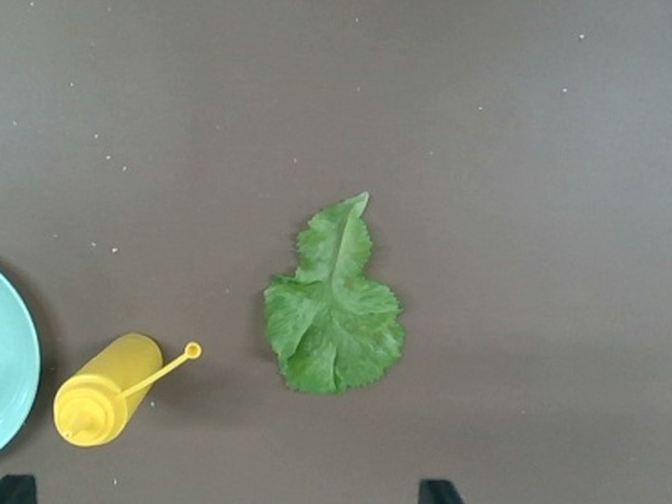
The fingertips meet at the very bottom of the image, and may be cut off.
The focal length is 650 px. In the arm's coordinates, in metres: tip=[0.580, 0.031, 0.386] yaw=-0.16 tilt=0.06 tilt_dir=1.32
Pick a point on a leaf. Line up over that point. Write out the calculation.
Leaf: at (333, 330)
Going straight down, the gripper lands at: (257, 305)
Offset right in the image: about 0.062 m
Offset up in the image: about -0.019 m
Image right, in the arm's axes = (cos(yaw), sin(yaw)) = (cos(-0.16), sin(-0.16)) = (0.987, -0.159)
Image up, in the arm's axes = (-sin(yaw), cos(yaw)) = (0.159, 0.987)
Move = offset right * image right + offset up * image up = 0.062 * (0.987, -0.159) + (-0.019) * (0.159, 0.987) = (0.058, -0.029) m
Goal = tip + move = (0.580, 0.031) + (0.058, -0.029) = (0.638, 0.002) m
Length of the move = sqrt(0.058^2 + (-0.029)^2) = 0.065 m
Lined up to begin with (within 0.02 m)? 0.065 >= 0.02, so no
